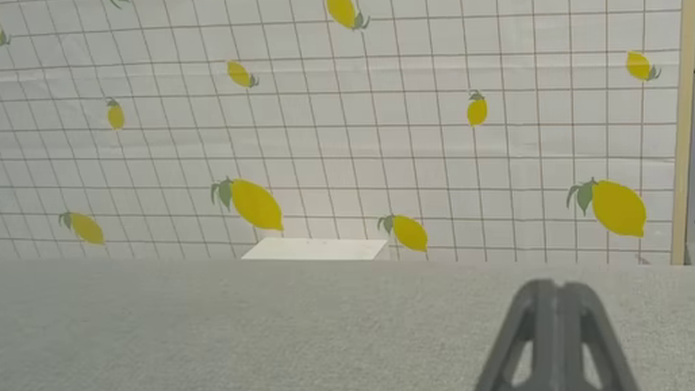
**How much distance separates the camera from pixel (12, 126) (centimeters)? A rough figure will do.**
128 cm

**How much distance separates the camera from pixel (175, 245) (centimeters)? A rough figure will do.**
125 cm

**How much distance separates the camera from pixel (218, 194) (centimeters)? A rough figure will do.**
118 cm

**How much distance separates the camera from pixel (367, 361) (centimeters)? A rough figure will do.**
40 cm

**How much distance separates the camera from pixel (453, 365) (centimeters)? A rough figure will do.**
37 cm

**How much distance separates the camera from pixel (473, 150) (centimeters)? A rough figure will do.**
97 cm

